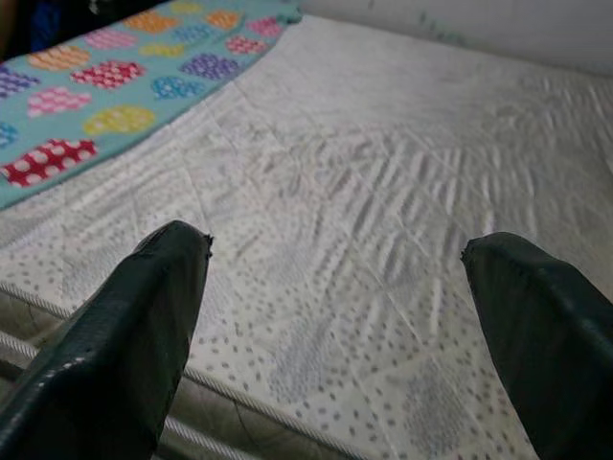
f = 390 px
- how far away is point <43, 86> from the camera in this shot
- 34.6 inches
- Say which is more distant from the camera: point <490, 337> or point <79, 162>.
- Point <79, 162>
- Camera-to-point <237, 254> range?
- 22.1 inches
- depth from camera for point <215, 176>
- 27.2 inches
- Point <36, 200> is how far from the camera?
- 24.2 inches
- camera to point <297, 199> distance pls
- 25.9 inches
